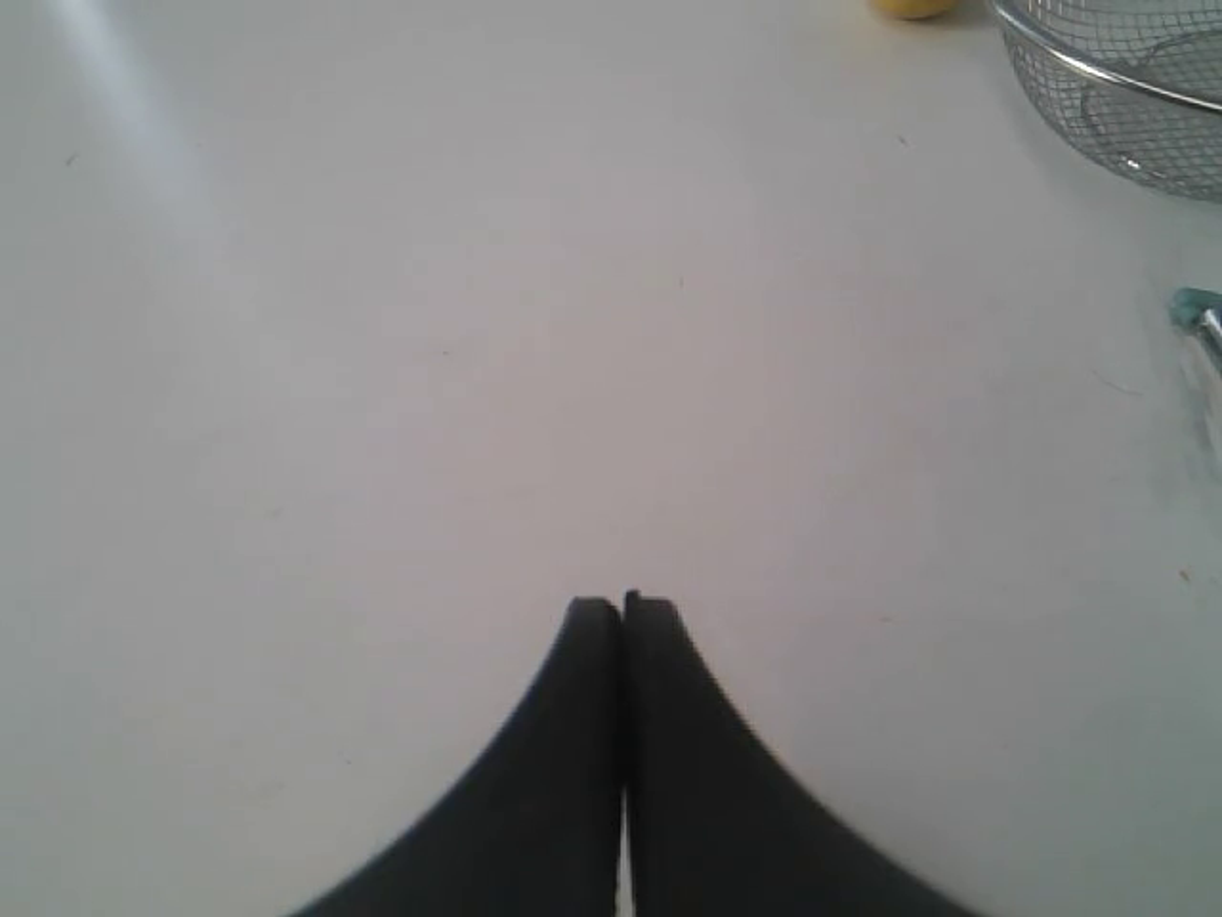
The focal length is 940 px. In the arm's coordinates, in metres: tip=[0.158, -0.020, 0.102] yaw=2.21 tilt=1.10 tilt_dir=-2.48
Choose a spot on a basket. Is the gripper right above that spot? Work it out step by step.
Basket: at (1116, 85)
Where the gripper would land: (638, 908)
Gap right in the picture ~ 0.150 m
Gap up in the picture ~ 0.212 m
Picture right, in the arm's axes = (cos(yaw), sin(yaw)) = (cos(2.21), sin(2.21)) = (-0.597, 0.803)
Picture up, in the arm's axes = (-sin(yaw), cos(yaw)) = (-0.803, -0.597)
Move = gap right * picture right + gap up * picture up = 0.150 * (-0.597, 0.803) + 0.212 * (-0.803, -0.597) = (-0.260, -0.006) m
Target = tip + move = (0.158, -0.020) + (-0.260, -0.006) = (-0.102, -0.026) m
Distance to move = sqrt((-0.260)**2 + (-0.006)**2) = 0.260 m
Lined up (within 0.02 m)? 0.260 >= 0.02, so no
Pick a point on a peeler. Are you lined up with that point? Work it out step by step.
Peeler: at (1203, 316)
Where the gripper would land: (638, 908)
Gap right in the picture ~ 0.179 m
Gap up in the picture ~ 0.166 m
Picture right, in the arm's axes = (cos(yaw), sin(yaw)) = (cos(2.21), sin(2.21)) = (-0.597, 0.803)
Picture up, in the arm's axes = (-sin(yaw), cos(yaw)) = (-0.803, -0.597)
Move = gap right * picture right + gap up * picture up = 0.179 * (-0.597, 0.803) + 0.166 * (-0.803, -0.597) = (-0.240, 0.045) m
Target = tip + move = (0.158, -0.020) + (-0.240, 0.045) = (-0.082, 0.025) m
Distance to move = sqrt((-0.240)**2 + 0.045**2) = 0.244 m
Lined up (within 0.02 m)? 0.244 >= 0.02, so no
